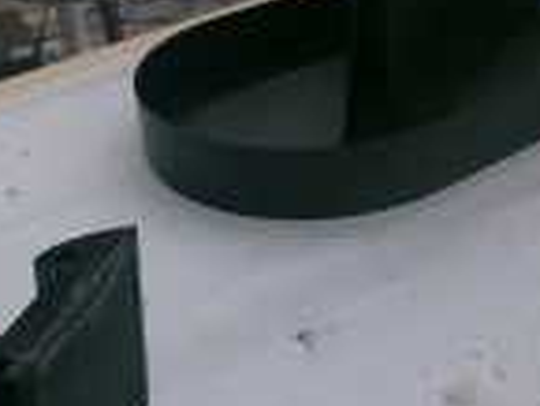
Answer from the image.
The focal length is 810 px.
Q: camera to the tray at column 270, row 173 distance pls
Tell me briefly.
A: Roughly 29.0 cm.
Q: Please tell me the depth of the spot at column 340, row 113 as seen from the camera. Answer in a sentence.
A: It's about 37.1 cm away.
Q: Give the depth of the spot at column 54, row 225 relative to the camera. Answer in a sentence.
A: The depth is 31.0 cm.
